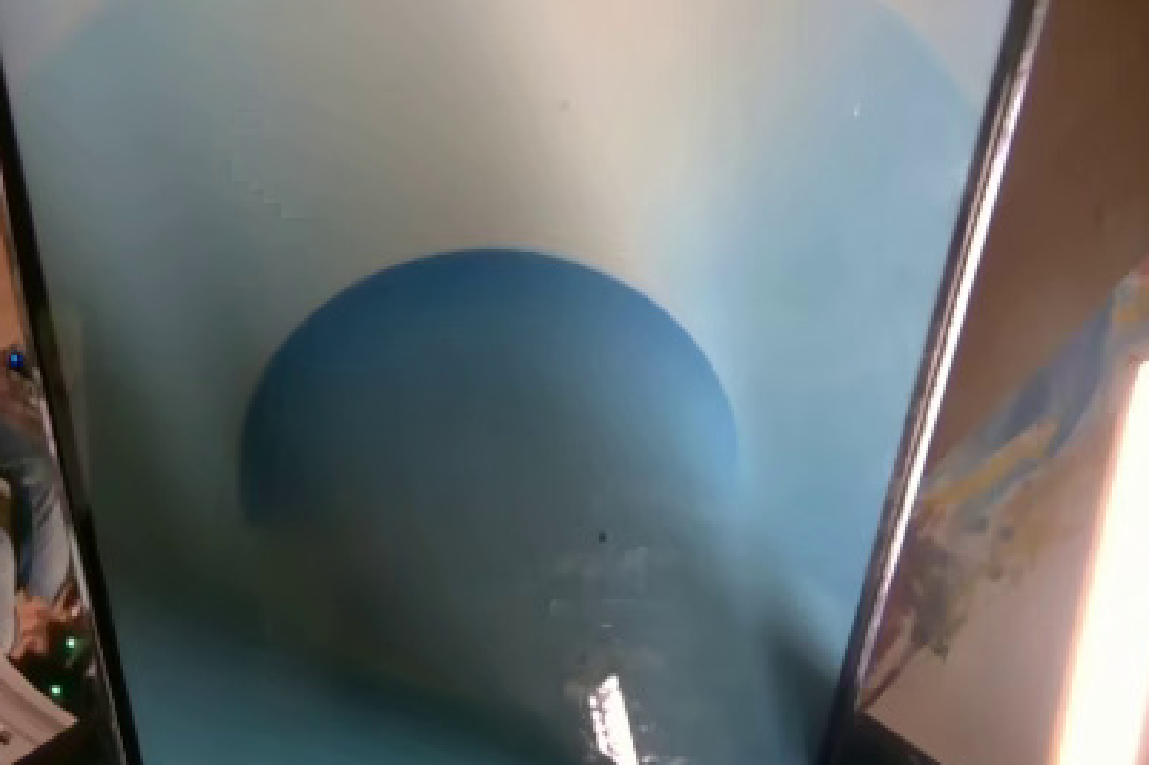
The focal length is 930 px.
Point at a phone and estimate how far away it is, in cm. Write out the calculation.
Pixel: (497, 190)
Edge pixels: (50, 424), (926, 424)
Span in pixels = 926 − 50 = 876 px
Real span ≈ 7.1 cm
Distance = focal length × real span / span in pixels = 930 × 7.1 / 876 = 7.5 cm
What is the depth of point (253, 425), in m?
0.076
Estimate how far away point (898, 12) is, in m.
0.062
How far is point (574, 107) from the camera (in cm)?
6.6
